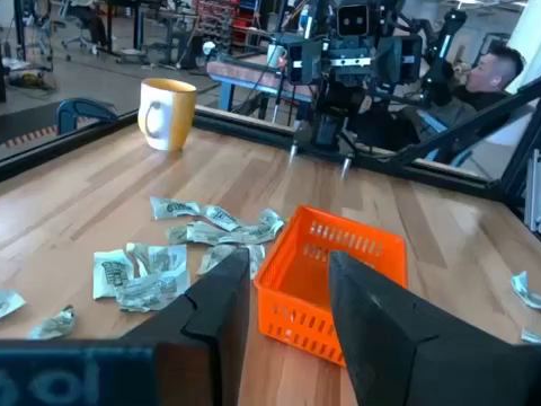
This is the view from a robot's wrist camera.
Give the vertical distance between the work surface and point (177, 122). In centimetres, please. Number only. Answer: 4.9
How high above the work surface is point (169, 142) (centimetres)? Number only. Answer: 1.6
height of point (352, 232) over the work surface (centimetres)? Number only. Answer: 4.6
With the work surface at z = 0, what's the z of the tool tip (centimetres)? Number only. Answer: 16.0
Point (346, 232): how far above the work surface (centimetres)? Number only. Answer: 4.4
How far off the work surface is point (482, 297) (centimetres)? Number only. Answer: 0.0
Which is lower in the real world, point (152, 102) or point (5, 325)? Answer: point (5, 325)
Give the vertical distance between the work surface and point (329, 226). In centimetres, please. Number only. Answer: 4.5
